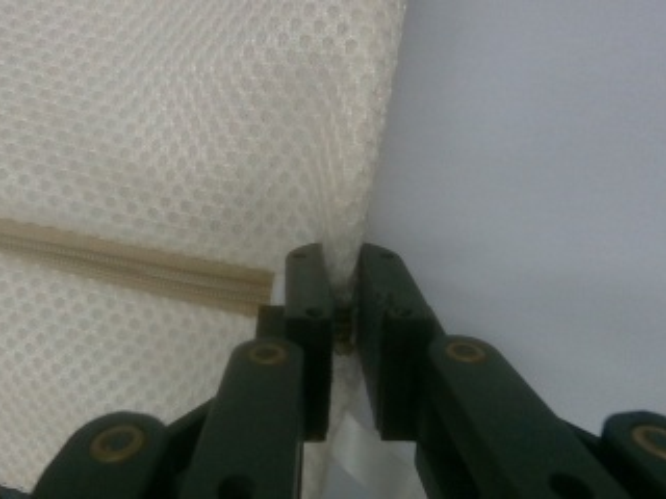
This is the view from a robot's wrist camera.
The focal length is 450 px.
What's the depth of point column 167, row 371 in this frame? approx. 13 centimeters
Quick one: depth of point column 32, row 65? approx. 13 centimeters
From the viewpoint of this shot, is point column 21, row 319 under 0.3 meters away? yes
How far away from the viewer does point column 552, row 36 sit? approx. 13 centimeters
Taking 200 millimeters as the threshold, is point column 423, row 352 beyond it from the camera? no
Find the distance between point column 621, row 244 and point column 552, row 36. approx. 6 centimeters
